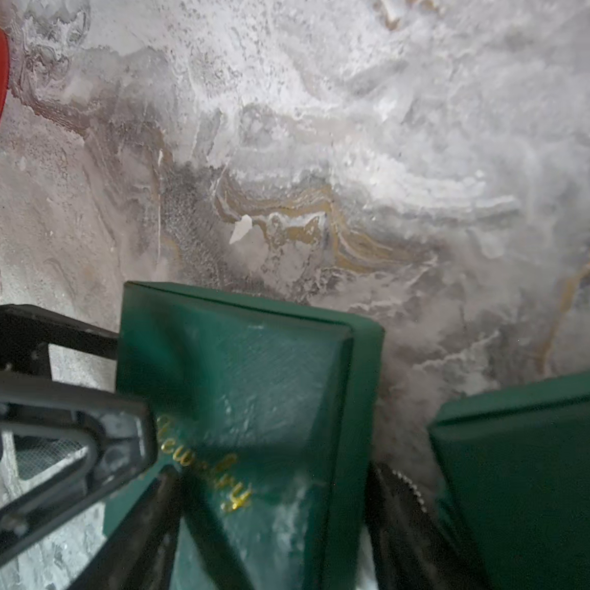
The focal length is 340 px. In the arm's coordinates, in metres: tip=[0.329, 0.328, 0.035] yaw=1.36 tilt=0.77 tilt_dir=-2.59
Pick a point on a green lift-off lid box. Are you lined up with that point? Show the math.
Green lift-off lid box: at (262, 453)
Spot straight below the gripper: (279, 484)
Error right in the image ≈ 0.005 m (measured parallel to the ground, though from here the point appears left of the landing spot)
Error up in the image ≈ 0.013 m
Image right, in the arm's axes = (cos(yaw), sin(yaw)) = (cos(1.36), sin(1.36)) = (0.209, 0.978)
Image up, in the arm's axes = (-sin(yaw), cos(yaw)) = (-0.978, 0.209)
Move = error right × image right + error up × image up = 0.005 × (0.209, 0.978) + 0.013 × (-0.978, 0.209) = (-0.012, 0.008) m
New position = tip + move = (0.329, 0.328) + (-0.012, 0.008) = (0.317, 0.336) m
Distance to move = √((-0.012)² + 0.008²) = 0.014 m
Lined up (within 0.02 m)? 0.014 < 0.02, so yes
